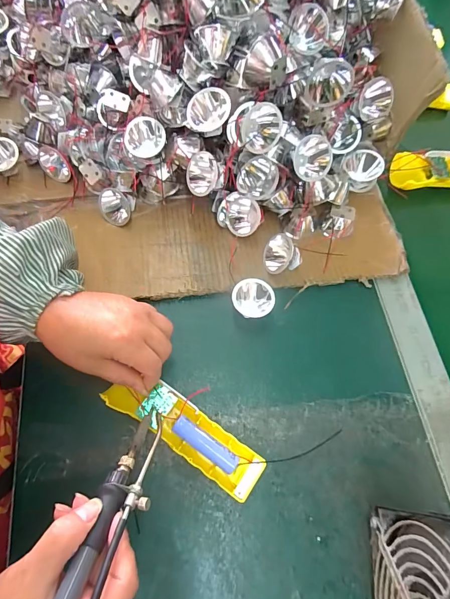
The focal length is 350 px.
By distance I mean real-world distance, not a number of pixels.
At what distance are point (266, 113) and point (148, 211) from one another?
0.17m

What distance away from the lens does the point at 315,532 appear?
30.9cm

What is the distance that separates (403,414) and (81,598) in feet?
1.04

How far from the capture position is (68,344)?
26.9 cm

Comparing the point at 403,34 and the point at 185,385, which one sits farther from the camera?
the point at 403,34

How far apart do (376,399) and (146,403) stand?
229 millimetres

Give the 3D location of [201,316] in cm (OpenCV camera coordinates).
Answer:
(-2.7, 2.0, 39.1)

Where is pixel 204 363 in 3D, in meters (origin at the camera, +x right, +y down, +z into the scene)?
(-0.023, 0.069, 0.372)

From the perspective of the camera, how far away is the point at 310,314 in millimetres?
399

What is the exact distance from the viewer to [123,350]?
269 mm

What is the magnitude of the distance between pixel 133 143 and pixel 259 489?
1.238ft

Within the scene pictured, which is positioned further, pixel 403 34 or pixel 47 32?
pixel 403 34

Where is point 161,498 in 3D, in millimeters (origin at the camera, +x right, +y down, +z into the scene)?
(-59, 184, 309)

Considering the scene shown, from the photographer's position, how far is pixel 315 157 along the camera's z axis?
38.4 centimetres

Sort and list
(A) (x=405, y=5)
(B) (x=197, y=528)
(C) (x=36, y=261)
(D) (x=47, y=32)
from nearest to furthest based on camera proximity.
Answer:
(C) (x=36, y=261) → (B) (x=197, y=528) → (D) (x=47, y=32) → (A) (x=405, y=5)

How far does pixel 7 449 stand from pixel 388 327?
0.41 meters

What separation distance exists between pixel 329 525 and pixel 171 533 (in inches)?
5.54

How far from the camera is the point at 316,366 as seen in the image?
1.235 ft

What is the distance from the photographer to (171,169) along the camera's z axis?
1.324 feet

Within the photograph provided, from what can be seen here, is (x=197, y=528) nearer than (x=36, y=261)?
No

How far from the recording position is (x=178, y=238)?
1.388ft

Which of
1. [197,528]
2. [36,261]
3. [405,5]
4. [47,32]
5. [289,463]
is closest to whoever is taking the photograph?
[36,261]

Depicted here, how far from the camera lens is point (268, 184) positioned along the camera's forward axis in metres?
0.42
